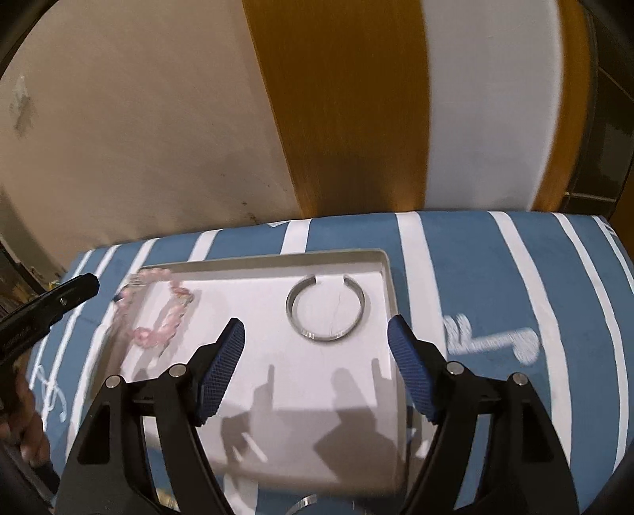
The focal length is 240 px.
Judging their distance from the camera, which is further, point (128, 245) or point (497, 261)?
point (128, 245)

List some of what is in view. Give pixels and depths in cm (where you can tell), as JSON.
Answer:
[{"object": "pink bracelet", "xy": [153, 337]}, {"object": "cuff", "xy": [317, 335], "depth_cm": 19.7}, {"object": "tray", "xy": [277, 260], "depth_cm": 23.4}]

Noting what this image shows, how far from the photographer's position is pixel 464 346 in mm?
165

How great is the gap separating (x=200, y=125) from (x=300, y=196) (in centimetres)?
16.1

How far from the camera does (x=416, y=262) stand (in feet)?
0.755

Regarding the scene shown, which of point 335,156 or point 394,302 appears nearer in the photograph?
point 394,302

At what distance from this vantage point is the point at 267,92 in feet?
0.671

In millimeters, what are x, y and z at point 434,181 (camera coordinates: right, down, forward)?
(147, -95, 270)

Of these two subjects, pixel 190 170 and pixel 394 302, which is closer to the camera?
pixel 394 302

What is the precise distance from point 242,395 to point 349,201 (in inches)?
9.69

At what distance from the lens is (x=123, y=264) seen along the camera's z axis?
1.065 feet

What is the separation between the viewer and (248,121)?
0.800ft

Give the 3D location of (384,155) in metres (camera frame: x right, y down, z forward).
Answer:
(0.075, -0.112, 0.246)

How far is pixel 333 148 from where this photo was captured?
0.248 meters

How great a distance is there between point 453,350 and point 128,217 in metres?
0.550

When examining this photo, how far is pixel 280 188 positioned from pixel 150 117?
216mm

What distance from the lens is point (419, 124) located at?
0.697 feet

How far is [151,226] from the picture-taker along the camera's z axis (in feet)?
1.278
